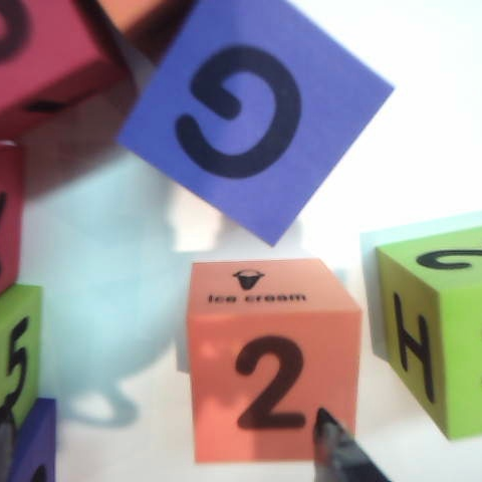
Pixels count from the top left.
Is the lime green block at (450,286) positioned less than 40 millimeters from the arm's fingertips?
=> no
